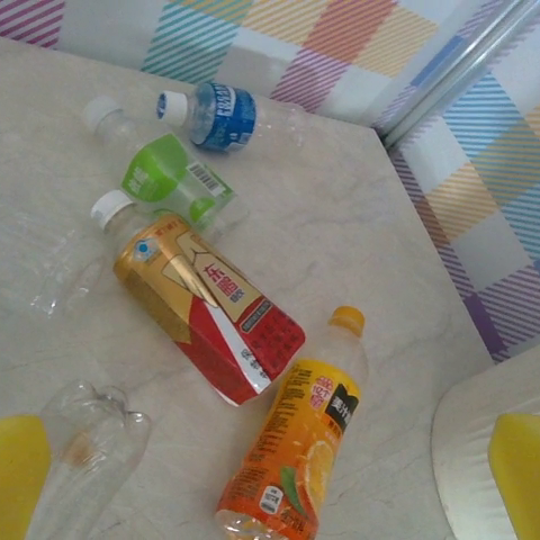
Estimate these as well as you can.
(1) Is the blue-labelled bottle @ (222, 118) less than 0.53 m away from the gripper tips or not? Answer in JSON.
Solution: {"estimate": true}
